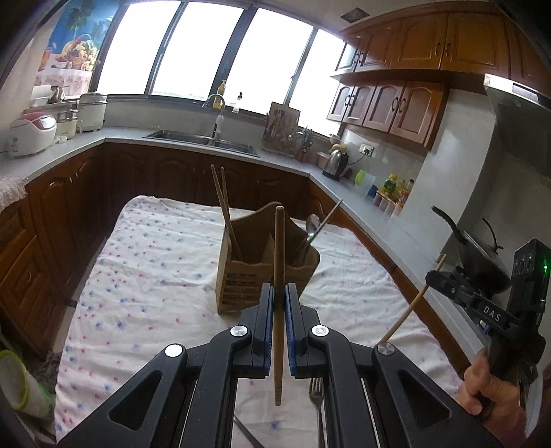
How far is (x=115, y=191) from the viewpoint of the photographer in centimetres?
109.8

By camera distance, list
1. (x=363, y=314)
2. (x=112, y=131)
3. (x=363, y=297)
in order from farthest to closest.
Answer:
(x=112, y=131) → (x=363, y=297) → (x=363, y=314)

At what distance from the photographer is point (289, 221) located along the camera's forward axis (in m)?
0.354

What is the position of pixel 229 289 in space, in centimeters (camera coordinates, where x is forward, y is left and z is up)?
(31.3, 7.5, -8.3)

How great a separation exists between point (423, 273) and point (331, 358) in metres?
0.758

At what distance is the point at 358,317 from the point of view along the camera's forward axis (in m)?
0.428

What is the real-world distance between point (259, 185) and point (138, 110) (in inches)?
52.99

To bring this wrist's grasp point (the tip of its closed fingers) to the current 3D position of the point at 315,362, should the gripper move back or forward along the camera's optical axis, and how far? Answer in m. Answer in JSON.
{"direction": "back", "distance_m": 0.066}

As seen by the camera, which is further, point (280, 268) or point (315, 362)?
point (280, 268)

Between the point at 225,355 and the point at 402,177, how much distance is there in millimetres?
1558

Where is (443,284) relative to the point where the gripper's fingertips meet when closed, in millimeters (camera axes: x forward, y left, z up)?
(42, -176, -18)

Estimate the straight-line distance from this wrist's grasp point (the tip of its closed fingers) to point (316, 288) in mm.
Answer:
369

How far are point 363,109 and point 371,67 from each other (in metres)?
0.353

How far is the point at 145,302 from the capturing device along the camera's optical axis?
0.290 m

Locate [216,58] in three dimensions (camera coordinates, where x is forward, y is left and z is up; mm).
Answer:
(1340, 564, 1587)

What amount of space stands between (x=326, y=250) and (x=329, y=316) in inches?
10.61

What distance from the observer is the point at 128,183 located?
110.5 cm

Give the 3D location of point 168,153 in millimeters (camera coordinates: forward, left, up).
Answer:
(1094, 675, 503)

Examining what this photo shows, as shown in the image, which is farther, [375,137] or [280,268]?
[375,137]

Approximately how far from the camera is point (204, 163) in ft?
3.937

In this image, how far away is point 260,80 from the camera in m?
1.566

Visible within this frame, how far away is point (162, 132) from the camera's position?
4.385ft

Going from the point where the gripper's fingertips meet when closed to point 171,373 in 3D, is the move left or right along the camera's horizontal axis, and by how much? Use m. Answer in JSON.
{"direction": "left", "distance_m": 0.033}

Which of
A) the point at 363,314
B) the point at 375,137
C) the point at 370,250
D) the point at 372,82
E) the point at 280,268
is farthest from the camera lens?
the point at 375,137

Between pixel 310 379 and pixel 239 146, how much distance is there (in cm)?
157.3

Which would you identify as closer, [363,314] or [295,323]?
[295,323]

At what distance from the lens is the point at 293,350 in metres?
0.070
